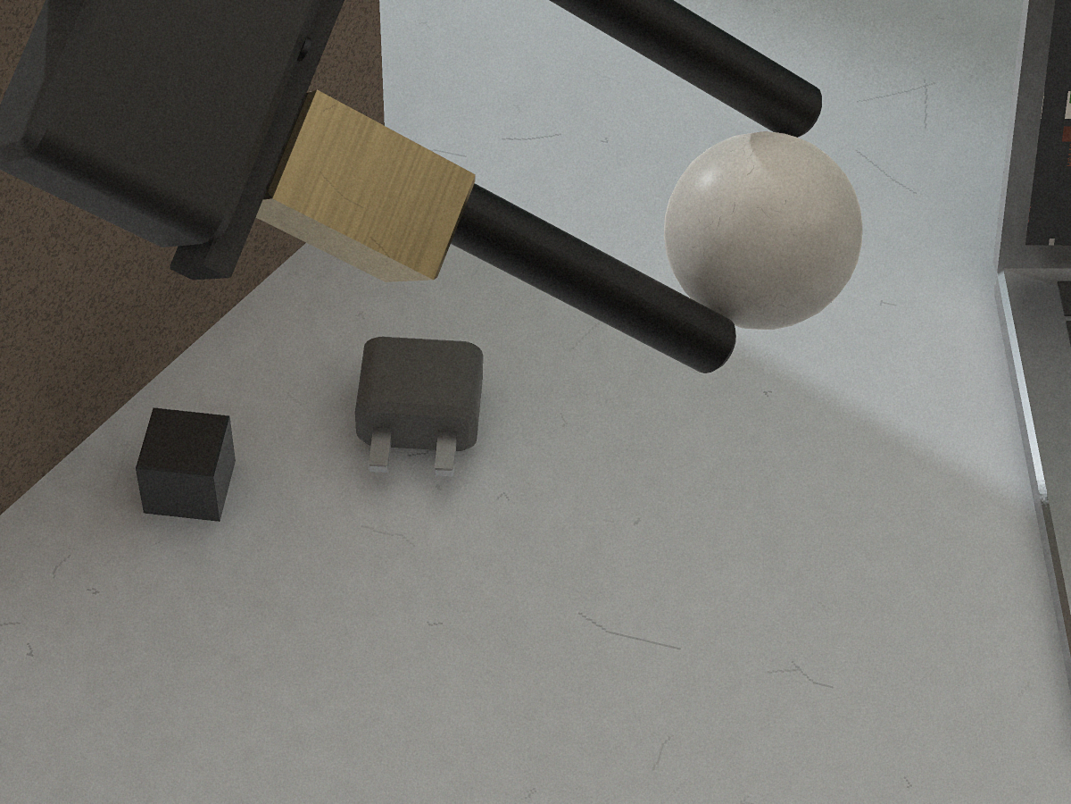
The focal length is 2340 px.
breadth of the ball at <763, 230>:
4 centimeters
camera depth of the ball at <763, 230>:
49 centimeters
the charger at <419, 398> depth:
79 centimeters
